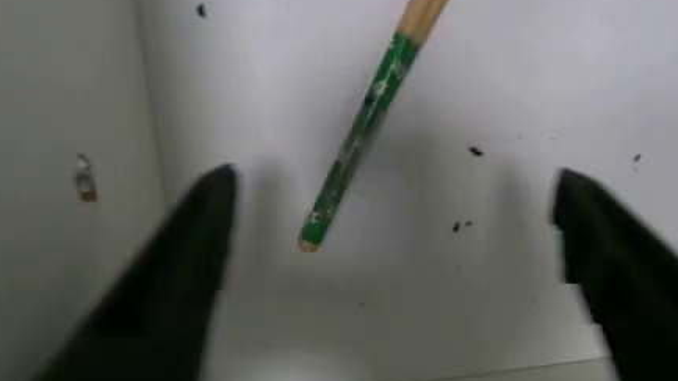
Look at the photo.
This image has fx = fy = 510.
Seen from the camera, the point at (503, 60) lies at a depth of 16.2 cm.
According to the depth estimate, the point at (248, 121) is 16.8 cm from the camera.
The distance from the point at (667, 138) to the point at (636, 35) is 3.7 cm.
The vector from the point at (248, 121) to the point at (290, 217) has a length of 3.5 cm.
